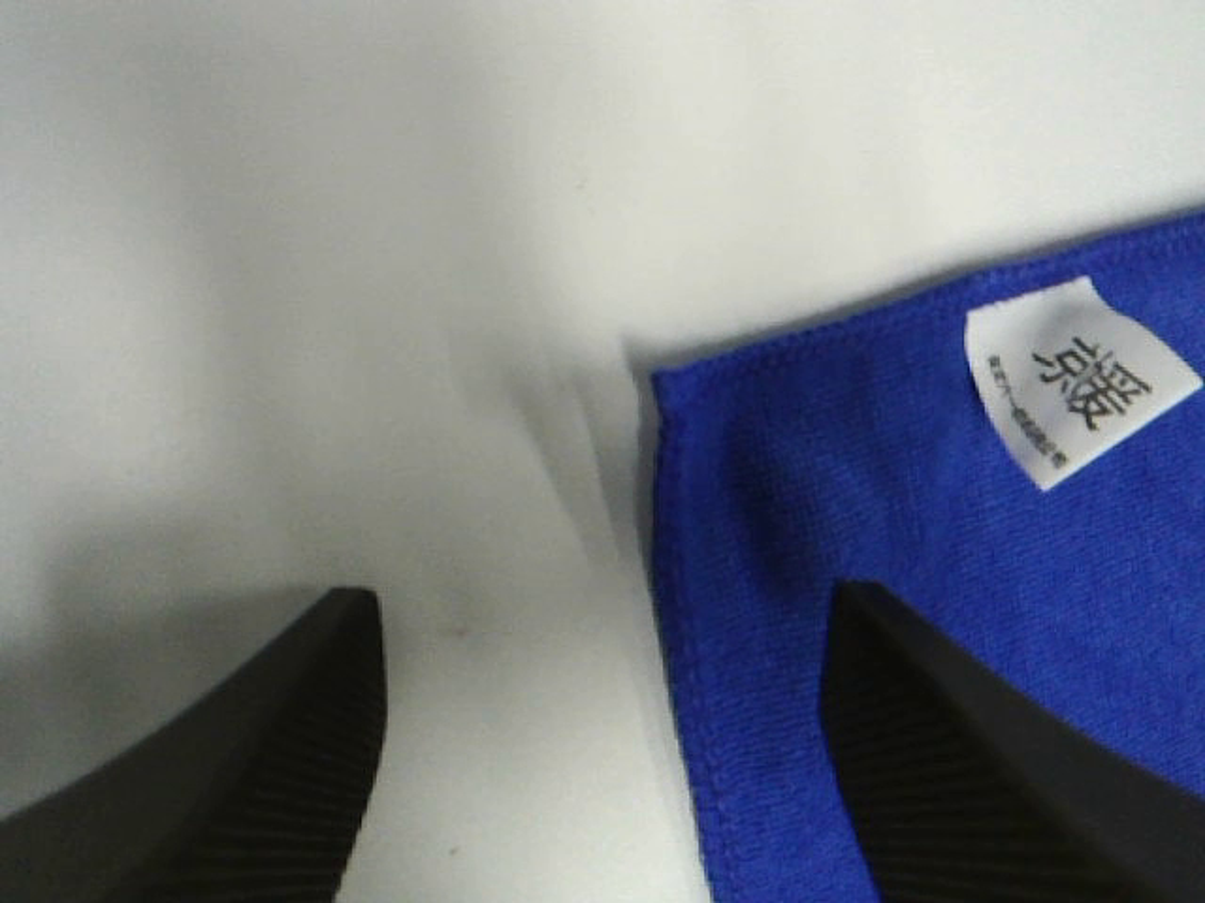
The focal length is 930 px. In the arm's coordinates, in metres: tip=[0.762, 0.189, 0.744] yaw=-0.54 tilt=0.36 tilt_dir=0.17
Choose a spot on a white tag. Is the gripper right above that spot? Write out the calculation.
White tag: at (1077, 382)
Going straight down, the gripper lands at: (567, 613)
Error right in the picture ≈ 0.074 m
Error up in the picture ≈ 0.034 m
Picture right, in the arm's axes = (cos(yaw), sin(yaw)) = (cos(-0.54), sin(-0.54)) = (0.858, -0.514)
Picture up, in the arm's axes = (-sin(yaw), cos(yaw)) = (0.514, 0.858)
Move = error right × picture right + error up × picture up = 0.074 × (0.858, -0.514) + 0.034 × (0.514, 0.858) = (0.081, -0.009) m
New position = tip + move = (0.762, 0.189) + (0.081, -0.009) = (0.843, 0.180) m
Distance to move = √(0.081² + (-0.009)²) = 0.081 m
Lined up (within 0.02 m)? 0.081 ≥ 0.02, so no
